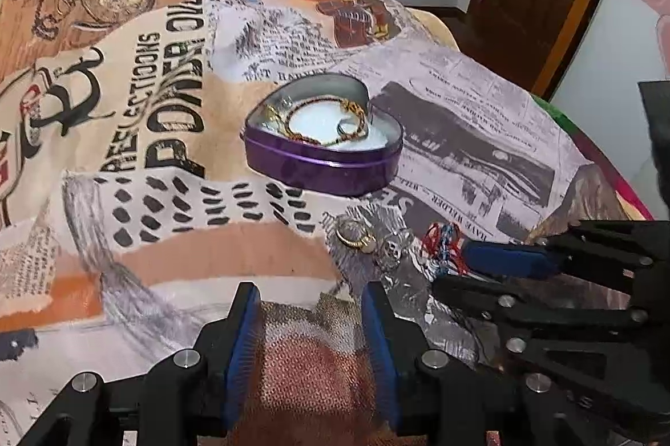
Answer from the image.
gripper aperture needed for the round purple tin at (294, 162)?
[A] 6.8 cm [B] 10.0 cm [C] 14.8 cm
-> B
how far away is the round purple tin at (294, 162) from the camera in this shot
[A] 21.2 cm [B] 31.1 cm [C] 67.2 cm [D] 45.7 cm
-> A
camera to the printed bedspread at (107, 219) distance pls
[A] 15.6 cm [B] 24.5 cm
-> A
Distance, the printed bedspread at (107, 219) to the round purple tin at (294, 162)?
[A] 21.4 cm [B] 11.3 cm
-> B
